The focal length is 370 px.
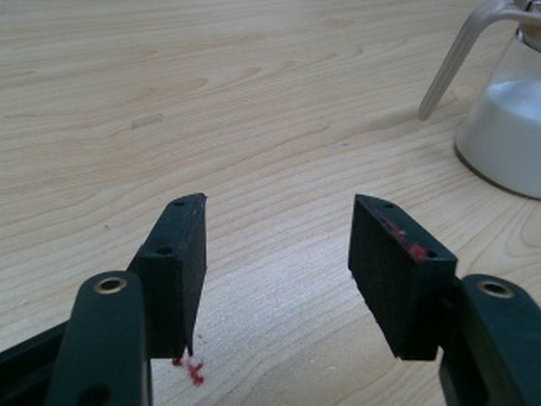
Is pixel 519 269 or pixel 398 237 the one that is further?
pixel 519 269

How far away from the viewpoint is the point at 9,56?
27.8 cm

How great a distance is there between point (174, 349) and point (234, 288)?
83 mm

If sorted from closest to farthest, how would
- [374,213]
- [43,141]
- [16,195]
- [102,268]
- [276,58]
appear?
[374,213] < [102,268] < [16,195] < [43,141] < [276,58]

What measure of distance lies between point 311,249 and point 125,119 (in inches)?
5.92

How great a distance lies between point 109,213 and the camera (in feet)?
0.585

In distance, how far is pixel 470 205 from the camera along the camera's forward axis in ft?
0.708

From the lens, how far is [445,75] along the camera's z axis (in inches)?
8.56

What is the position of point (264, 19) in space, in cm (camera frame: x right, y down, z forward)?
(-0.7, -19.6, 39.2)

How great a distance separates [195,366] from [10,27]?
351 millimetres

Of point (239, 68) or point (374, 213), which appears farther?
point (239, 68)

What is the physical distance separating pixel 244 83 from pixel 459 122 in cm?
16.4

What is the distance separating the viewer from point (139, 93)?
260mm

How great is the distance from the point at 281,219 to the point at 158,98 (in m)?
0.137

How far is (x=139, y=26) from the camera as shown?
346 millimetres

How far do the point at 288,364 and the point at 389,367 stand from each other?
0.039 m

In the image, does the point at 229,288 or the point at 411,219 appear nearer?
the point at 411,219

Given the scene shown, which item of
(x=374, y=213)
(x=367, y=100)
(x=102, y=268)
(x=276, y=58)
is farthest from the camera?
(x=276, y=58)

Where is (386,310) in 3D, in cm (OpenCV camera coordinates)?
(2.6, 2.4, 8.5)

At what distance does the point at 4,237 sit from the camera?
161mm

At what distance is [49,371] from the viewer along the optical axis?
5.9cm

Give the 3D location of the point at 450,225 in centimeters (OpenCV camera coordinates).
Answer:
(9.5, 1.2, 20.2)

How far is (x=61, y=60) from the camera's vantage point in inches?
11.15
